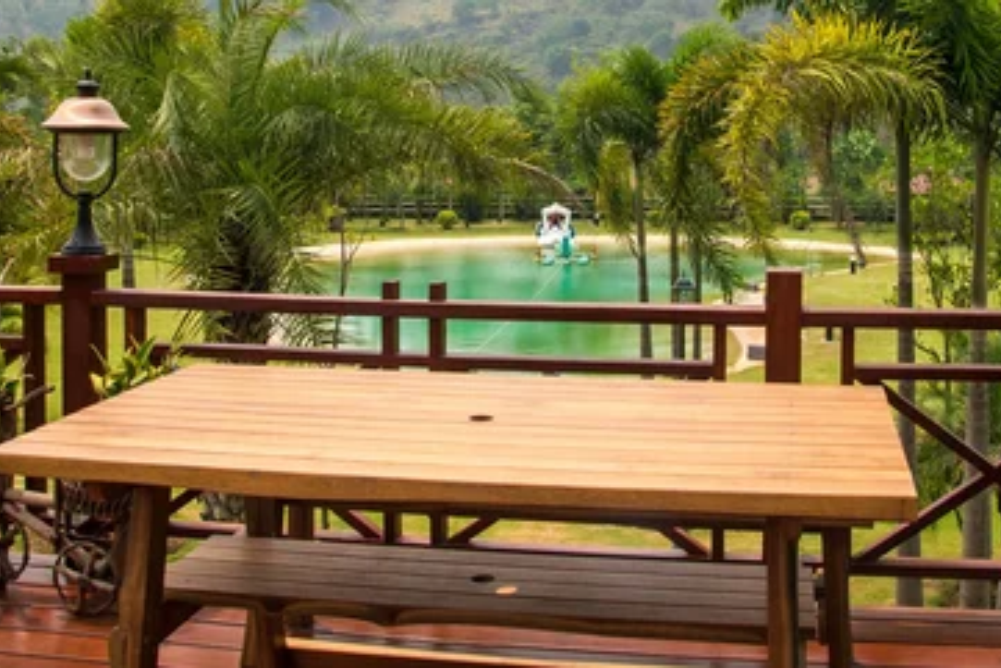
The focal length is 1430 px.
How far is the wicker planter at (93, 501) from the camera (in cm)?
377.1
